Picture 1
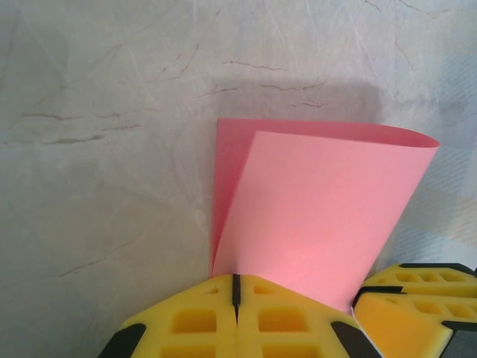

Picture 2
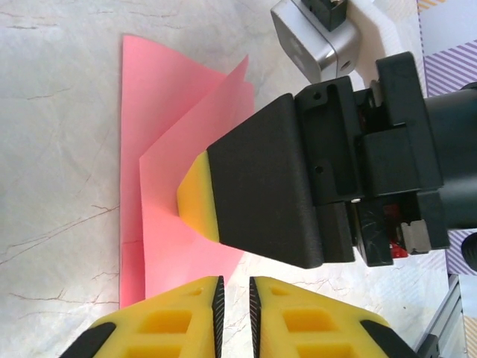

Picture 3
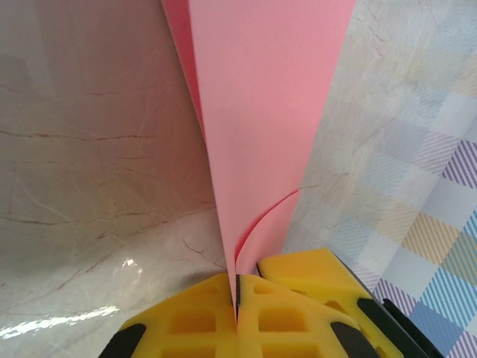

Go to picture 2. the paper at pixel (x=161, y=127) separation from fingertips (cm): 9.5
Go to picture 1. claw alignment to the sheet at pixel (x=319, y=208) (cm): 3.0 right; 1.6 up
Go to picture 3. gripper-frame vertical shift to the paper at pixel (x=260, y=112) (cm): 4.6 up
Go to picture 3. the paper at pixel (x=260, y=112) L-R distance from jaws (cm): 1.0 right
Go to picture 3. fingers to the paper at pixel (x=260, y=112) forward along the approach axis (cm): 4.7
